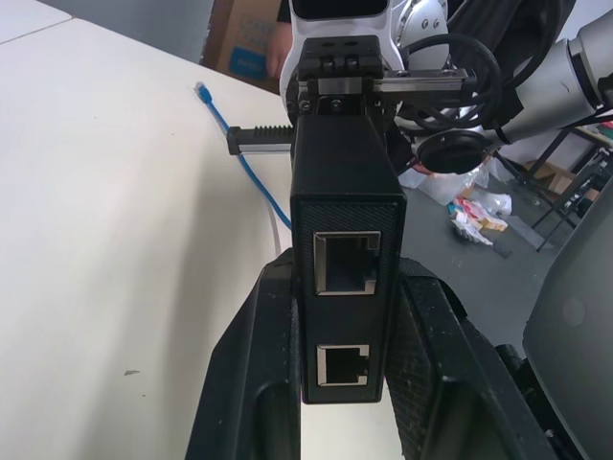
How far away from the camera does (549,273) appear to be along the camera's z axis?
0.945 ft

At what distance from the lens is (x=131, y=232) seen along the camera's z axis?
0.849 ft

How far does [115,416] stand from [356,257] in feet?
0.520

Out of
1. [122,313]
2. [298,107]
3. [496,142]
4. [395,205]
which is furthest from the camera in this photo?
[496,142]

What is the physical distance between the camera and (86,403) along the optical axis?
0.170 meters

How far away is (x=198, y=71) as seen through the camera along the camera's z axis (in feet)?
1.855

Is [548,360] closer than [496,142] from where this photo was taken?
Yes

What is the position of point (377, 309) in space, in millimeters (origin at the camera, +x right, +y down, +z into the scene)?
(14, 15, 77)

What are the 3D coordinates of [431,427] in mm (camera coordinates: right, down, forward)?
(21, 32, 63)

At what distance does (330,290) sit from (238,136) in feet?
0.495

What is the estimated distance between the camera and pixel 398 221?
0.070m

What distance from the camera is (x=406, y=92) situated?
0.150 metres

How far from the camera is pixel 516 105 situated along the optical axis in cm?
31.1

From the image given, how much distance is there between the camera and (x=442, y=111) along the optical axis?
0.302 m

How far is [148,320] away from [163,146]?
0.670ft

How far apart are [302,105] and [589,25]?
0.279 m

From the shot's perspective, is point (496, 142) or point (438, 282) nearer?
point (438, 282)

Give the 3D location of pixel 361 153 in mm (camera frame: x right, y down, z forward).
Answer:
(13, -18, 87)

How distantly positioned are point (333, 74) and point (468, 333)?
0.374 feet

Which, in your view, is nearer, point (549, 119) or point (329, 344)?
point (329, 344)

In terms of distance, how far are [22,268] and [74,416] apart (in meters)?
0.094

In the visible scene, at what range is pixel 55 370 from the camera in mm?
175

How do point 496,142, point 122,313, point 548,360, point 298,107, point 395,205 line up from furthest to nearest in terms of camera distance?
point 496,142 > point 548,360 > point 122,313 > point 298,107 > point 395,205
